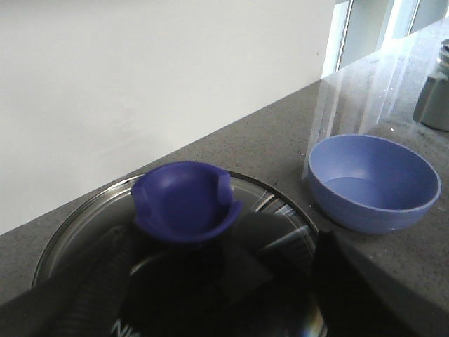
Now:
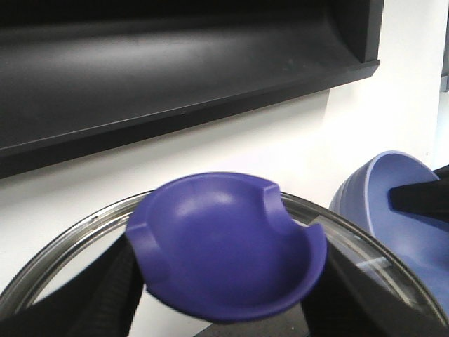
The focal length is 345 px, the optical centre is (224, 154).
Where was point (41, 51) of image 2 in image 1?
out of view
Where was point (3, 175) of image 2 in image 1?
out of view
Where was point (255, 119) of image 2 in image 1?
out of view
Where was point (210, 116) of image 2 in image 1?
out of view
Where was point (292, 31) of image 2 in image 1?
out of view
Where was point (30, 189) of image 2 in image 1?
out of view
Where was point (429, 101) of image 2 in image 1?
out of view
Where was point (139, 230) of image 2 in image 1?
moved
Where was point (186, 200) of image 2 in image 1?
moved
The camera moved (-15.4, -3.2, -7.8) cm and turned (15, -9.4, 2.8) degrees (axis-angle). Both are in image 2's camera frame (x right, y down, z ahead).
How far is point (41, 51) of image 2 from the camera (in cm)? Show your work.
In image 1: out of view, so can't triangulate
Estimated depth ≈ 26.6 cm
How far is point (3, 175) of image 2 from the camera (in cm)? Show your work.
In image 1: out of view, so can't triangulate
Estimated depth ≈ 23.5 cm
